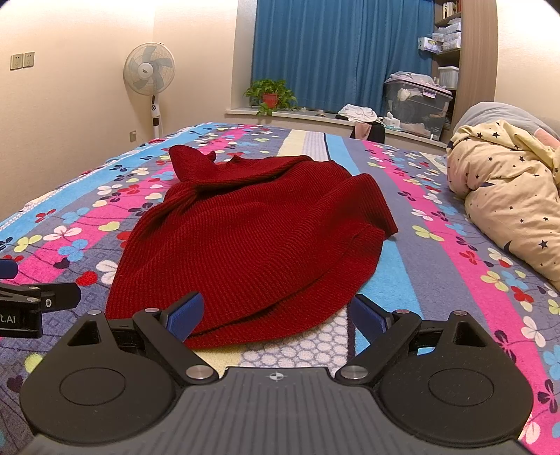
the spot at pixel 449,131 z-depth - 1.76 metres
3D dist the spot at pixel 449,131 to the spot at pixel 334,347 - 2.30 metres
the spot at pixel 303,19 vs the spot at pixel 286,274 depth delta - 1.62 metres
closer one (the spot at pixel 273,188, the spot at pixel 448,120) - the spot at pixel 273,188
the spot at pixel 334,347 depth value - 0.25 metres
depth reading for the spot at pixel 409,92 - 1.68 metres
